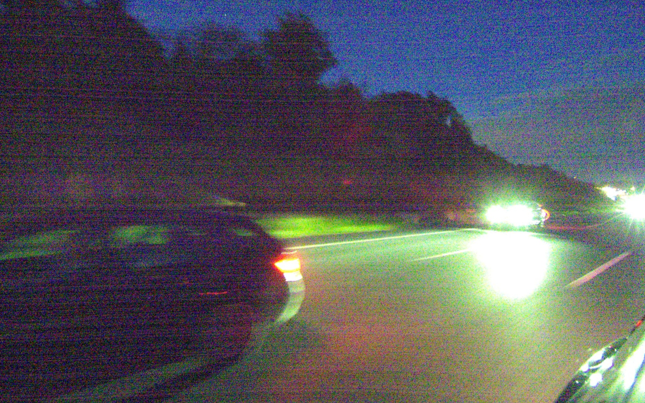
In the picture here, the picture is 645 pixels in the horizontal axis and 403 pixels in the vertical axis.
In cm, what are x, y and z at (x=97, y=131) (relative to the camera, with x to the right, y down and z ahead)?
(-1065, -319, 1600)

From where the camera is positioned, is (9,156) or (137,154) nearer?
(9,156)

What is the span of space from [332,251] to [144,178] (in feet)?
34.9

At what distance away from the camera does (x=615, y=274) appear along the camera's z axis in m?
7.25

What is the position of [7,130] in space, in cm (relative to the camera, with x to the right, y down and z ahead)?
(-1294, -279, 1379)

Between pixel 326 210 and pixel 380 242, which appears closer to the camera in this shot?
pixel 380 242

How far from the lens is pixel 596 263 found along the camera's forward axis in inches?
335

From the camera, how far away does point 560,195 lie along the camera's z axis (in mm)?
65624

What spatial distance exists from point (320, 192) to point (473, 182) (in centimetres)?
2738

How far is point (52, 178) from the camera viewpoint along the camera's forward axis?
1375cm

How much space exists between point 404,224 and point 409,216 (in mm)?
1774

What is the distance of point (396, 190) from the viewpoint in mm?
28729

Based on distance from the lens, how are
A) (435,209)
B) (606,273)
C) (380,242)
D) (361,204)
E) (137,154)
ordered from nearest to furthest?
(606,273) → (380,242) → (137,154) → (361,204) → (435,209)

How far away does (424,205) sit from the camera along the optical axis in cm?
2871

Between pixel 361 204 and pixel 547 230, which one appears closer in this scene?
pixel 547 230

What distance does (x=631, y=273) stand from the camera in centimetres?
736

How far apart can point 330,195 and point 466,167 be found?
111 feet

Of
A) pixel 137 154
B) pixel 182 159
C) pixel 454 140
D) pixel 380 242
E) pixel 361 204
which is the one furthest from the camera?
pixel 454 140

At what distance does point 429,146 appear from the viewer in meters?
56.1

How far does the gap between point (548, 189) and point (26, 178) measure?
76.9 metres

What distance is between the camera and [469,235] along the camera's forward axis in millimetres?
15517

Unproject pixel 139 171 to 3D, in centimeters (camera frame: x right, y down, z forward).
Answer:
(-881, -137, 1635)

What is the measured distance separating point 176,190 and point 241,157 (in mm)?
6711
